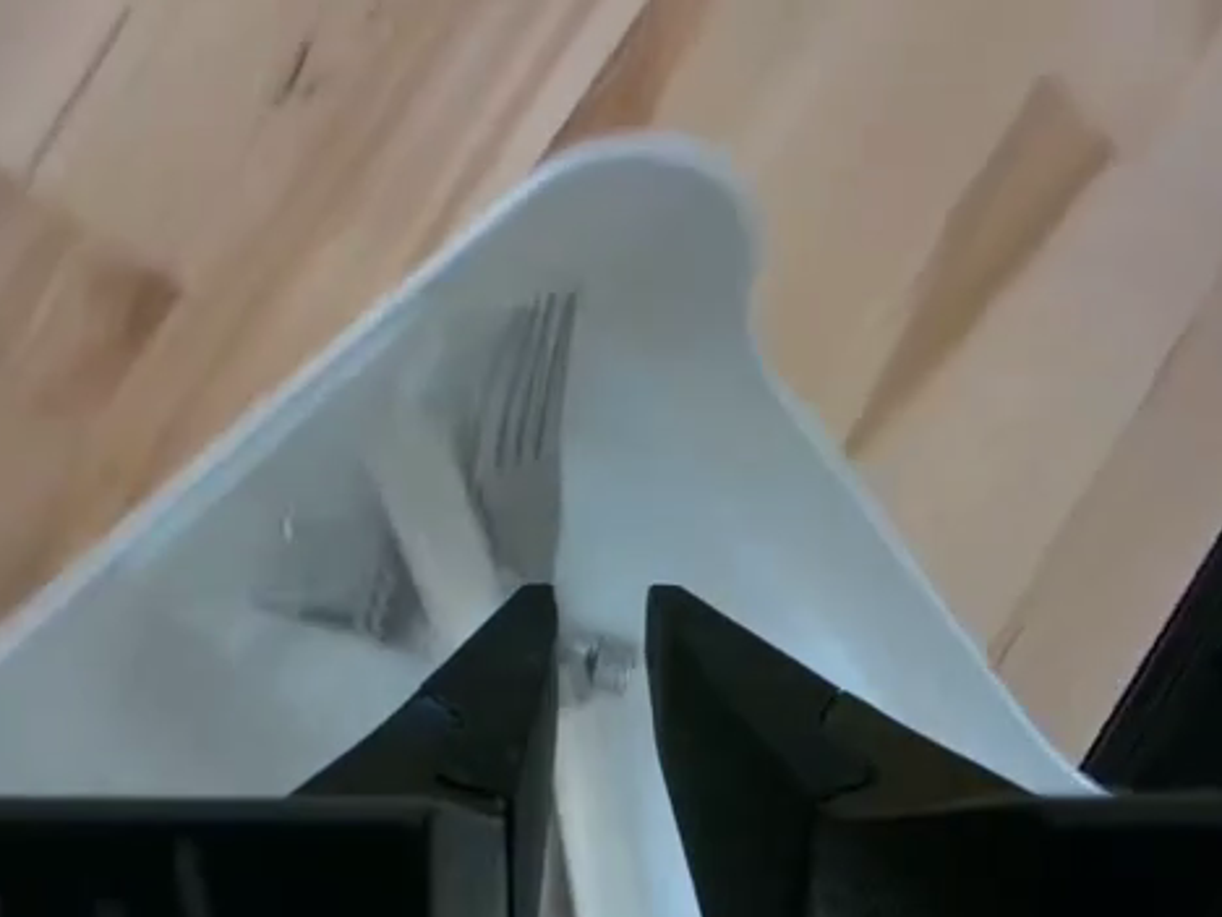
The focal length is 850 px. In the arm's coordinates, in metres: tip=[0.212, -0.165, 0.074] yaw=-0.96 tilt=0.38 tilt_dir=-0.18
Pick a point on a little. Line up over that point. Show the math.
Little: pixel (599, 651)
Spot straight below the gripper: (476, 530)
Offset right in the image ≈ 0.027 m
Offset up in the image ≈ -0.028 m
Image right, in the arm's axes = (cos(yaw), sin(yaw)) = (cos(-0.96), sin(-0.96)) = (0.574, -0.819)
Image up, in the arm's axes = (-sin(yaw), cos(yaw)) = (0.819, 0.574)
Move = offset right × image right + offset up × image up = 0.027 × (0.574, -0.819) + (-0.028) × (0.819, 0.574) = (-0.007, -0.038) m
New position = tip + move = (0.212, -0.165) + (-0.007, -0.038) = (0.205, -0.203) m
Length of the move = √((-0.007)² + (-0.038)²) = 0.039 m
Already lined up (within 0.02 m)? 0.039 ≥ 0.02, so no
